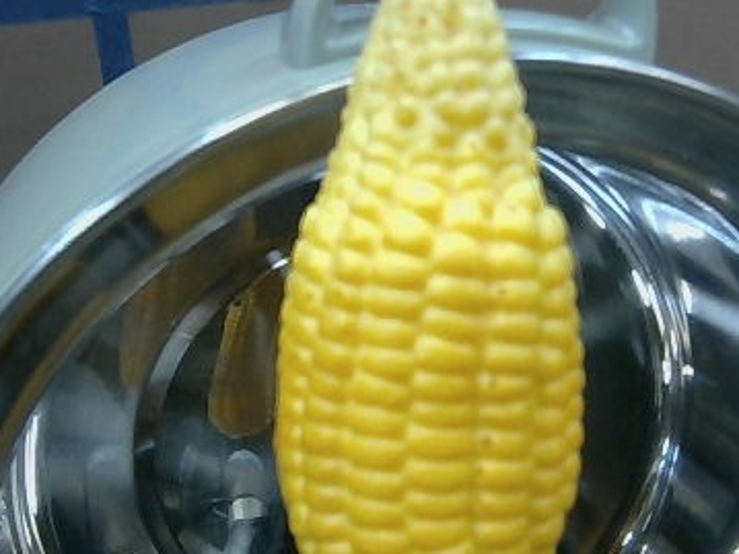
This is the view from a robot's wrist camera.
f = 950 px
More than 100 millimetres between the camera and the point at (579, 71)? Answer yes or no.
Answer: yes
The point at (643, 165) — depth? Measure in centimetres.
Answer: 19.8 centimetres
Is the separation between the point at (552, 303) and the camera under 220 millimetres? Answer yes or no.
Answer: yes
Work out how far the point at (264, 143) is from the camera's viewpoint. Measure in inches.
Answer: 6.4 inches
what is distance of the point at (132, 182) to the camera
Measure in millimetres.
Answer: 155 millimetres
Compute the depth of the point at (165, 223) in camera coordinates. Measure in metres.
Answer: 0.162 metres
